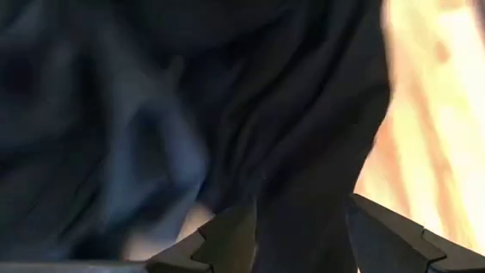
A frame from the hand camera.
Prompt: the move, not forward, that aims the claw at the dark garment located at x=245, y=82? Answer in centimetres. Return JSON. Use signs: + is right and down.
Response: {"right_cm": -3.6, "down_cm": -3.6}

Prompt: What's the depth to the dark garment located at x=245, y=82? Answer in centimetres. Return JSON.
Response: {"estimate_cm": 22.1}

